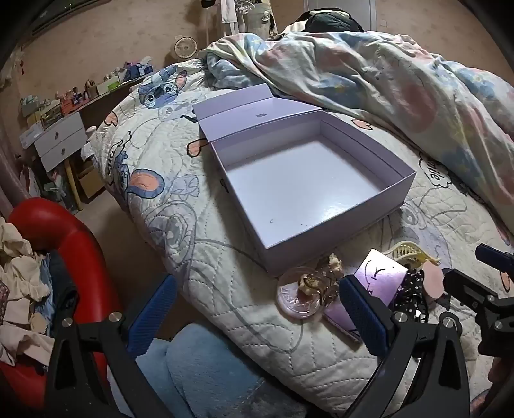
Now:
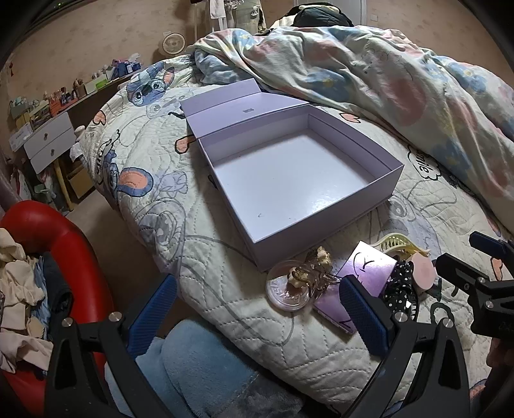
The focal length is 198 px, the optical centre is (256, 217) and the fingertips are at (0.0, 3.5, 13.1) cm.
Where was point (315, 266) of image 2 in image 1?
[326, 274]
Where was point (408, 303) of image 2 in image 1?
[418, 312]
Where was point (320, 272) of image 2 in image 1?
[331, 280]
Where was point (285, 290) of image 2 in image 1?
[295, 297]
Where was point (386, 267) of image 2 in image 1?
[397, 275]
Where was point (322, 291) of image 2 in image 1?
[333, 299]
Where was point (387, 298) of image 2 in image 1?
[397, 306]
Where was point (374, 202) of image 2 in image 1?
[387, 209]
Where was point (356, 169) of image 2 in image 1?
[368, 176]
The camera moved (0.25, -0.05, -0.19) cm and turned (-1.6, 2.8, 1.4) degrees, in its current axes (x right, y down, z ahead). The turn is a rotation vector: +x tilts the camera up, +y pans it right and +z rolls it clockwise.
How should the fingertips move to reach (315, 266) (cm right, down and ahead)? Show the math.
In image 1: (326, 274)
Lens distortion: small
Corrected for the turn = (326, 274) rotated by (1.6, -2.8, -1.4) degrees = (316, 266)
Disparity in x = 316 - 315 = 1 px, too small to triangulate
Estimated depth ≈ 18.4 cm
Right of the camera ≈ 5.8 cm
Down from the camera ≈ 4.8 cm
Offset = (right, down, depth) - fingertips = (5.8, 4.8, 18.4) - (0.0, 3.5, 13.1) = (5.8, 1.3, 5.3) cm
If I closed now, would that point be between the fingertips? no
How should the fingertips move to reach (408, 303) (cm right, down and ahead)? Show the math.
In image 1: (418, 312)
Lens distortion: too large to triangulate
Estimated depth ≈ 13.8 cm
Right of the camera ≈ 15.1 cm
Down from the camera ≈ 8.5 cm
Offset = (right, down, depth) - fingertips = (15.1, 8.5, 13.8) - (0.0, 3.5, 13.1) = (15.1, 5.0, 0.7) cm
If I closed now, would that point be between the fingertips? no
